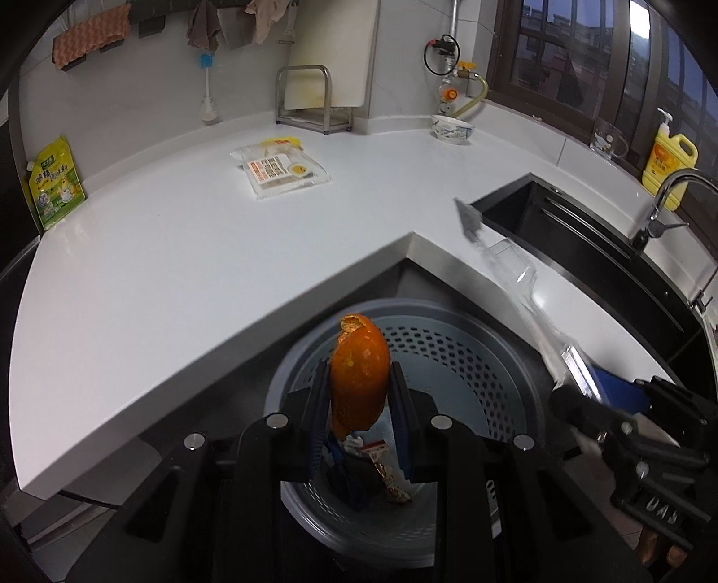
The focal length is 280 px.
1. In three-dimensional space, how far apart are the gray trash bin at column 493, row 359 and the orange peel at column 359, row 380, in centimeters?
22.7 centimeters
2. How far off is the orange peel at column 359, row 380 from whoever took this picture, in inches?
4.5 inches
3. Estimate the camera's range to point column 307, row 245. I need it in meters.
0.247 meters
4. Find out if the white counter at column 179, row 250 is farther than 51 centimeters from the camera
no
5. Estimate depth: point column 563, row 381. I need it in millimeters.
114 millimeters
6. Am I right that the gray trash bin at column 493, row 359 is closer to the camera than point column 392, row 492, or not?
yes
